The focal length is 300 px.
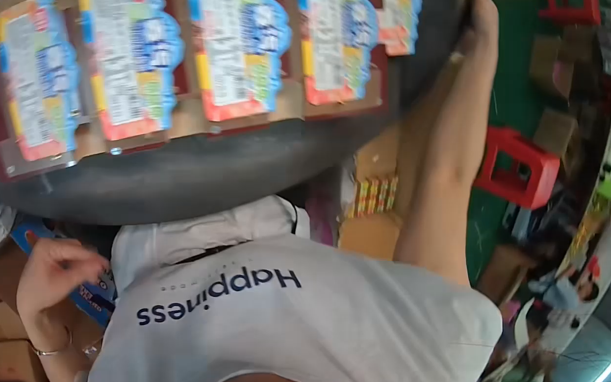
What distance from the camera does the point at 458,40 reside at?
37.2cm

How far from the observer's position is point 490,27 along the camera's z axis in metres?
0.336

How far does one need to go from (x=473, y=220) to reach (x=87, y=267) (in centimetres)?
229.3

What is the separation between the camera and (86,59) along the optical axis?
0.182 metres

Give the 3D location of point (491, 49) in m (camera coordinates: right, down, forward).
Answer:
(0.280, -0.196, 0.344)

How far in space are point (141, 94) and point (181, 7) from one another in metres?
0.080

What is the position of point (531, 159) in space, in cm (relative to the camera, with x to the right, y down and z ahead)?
(119.8, -13.3, 125.4)

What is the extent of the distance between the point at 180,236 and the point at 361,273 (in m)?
0.237

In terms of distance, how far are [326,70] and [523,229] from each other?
2607 mm

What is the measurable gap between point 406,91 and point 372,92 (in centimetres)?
11.7

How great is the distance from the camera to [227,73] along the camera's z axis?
23.4cm

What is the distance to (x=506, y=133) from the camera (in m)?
1.345

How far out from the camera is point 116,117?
21.4cm

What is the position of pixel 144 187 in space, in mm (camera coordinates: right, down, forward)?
(-183, -2, 310)

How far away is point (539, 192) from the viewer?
49.88 inches

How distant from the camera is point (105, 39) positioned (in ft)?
0.595

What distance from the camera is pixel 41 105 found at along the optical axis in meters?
0.180
